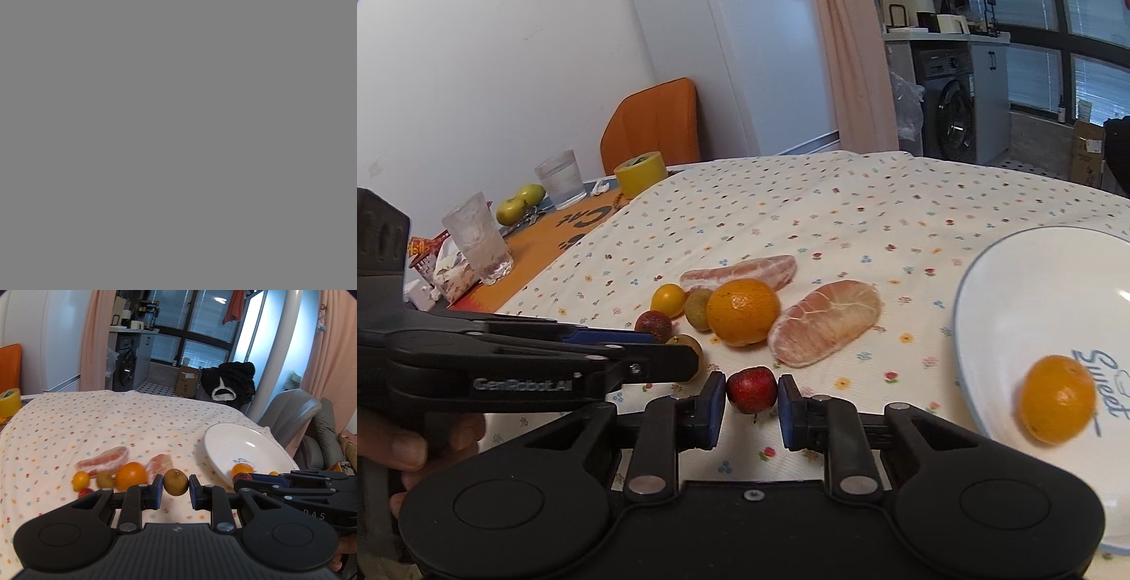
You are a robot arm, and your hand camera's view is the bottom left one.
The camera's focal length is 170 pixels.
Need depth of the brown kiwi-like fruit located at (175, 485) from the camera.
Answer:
14 cm
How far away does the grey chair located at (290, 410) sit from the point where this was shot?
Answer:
97 cm
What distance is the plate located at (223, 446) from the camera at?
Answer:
34 cm
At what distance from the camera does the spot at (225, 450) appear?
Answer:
33 cm
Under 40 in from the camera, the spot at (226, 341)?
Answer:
no
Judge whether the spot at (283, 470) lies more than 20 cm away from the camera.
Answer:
yes
